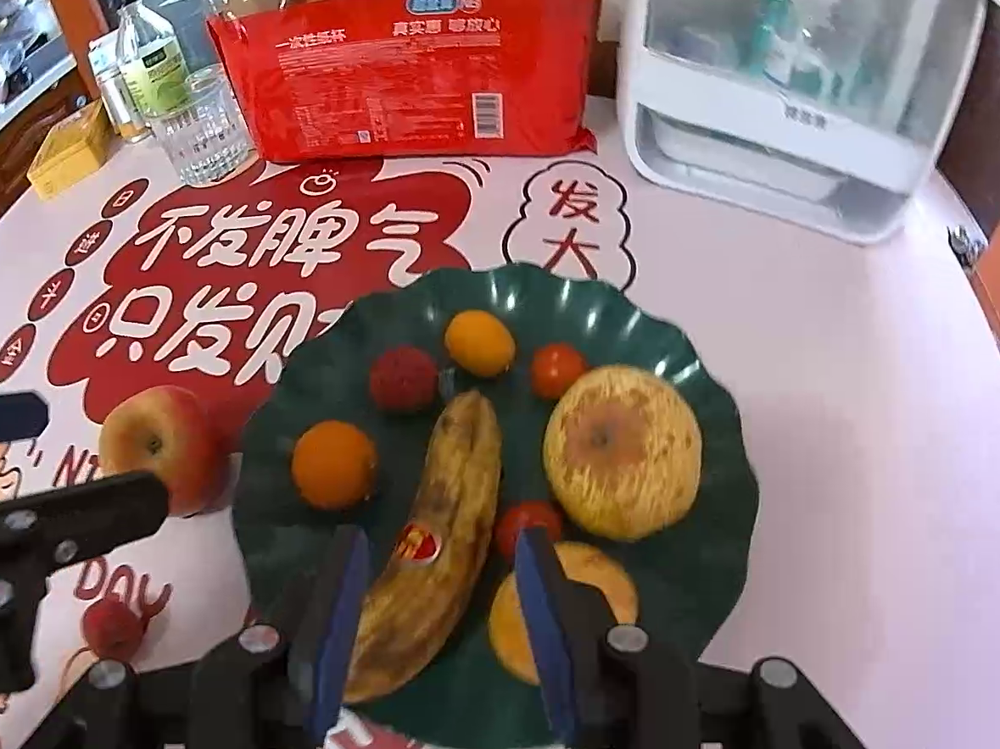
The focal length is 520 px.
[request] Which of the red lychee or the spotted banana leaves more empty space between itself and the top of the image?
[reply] the spotted banana
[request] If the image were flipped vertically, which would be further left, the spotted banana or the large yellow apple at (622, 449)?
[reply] the spotted banana
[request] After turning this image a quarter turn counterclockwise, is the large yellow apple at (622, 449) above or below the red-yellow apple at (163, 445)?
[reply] above
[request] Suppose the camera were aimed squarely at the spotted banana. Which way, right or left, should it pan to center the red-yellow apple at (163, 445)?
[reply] left
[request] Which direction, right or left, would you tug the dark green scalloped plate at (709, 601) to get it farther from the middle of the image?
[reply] right
